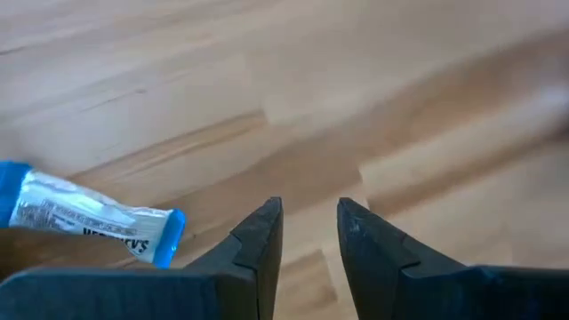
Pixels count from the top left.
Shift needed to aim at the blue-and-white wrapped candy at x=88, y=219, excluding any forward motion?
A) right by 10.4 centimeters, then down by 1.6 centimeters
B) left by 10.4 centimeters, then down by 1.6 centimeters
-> B) left by 10.4 centimeters, then down by 1.6 centimeters
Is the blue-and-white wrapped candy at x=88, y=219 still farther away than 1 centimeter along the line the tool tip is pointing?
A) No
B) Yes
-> B) Yes
